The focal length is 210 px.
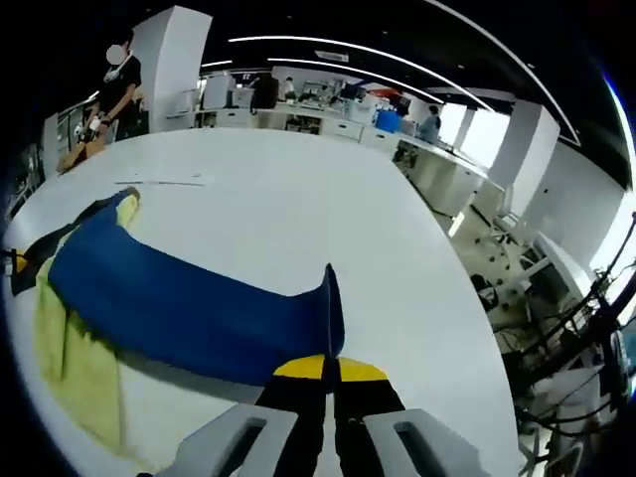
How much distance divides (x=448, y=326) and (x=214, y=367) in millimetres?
228

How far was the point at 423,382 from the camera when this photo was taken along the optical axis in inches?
5.79

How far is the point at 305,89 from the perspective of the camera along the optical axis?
468.2 cm

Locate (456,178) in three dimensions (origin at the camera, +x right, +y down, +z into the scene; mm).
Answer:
(1559, -965, 2054)

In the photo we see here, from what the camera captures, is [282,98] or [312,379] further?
[282,98]

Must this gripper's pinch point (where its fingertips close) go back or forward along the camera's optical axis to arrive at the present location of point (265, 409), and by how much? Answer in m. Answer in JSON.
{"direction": "back", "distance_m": 0.070}

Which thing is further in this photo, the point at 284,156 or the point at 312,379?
the point at 284,156

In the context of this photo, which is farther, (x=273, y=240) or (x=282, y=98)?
(x=282, y=98)

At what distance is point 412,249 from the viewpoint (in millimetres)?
291

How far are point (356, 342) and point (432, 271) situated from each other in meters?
0.161

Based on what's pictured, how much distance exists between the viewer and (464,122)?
3741mm

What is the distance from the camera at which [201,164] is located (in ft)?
1.261

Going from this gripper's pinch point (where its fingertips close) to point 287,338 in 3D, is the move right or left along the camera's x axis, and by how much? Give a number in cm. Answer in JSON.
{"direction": "left", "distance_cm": 3.7}

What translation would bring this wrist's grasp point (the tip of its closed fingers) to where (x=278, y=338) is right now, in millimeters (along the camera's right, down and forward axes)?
(-43, -2, 3)

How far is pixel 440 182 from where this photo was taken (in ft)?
7.470

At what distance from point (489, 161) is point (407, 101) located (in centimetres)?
224.9

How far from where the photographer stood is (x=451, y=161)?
1.965m

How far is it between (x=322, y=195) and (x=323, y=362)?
30.5cm

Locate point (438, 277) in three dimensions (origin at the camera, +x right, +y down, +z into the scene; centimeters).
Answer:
(15.2, 2.6, 25.7)

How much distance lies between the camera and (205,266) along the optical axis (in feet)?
0.627

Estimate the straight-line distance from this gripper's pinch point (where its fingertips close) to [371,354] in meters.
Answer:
0.050

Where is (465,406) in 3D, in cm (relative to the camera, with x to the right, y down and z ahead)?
(12.9, 13.9, 12.7)

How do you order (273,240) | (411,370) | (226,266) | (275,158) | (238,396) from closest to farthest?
(238,396) < (411,370) < (226,266) < (273,240) < (275,158)

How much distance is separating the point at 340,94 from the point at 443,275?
6380 millimetres

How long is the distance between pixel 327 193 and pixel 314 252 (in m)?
0.168

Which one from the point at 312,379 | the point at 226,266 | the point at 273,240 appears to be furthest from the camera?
the point at 273,240

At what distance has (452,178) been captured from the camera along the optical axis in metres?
2.059
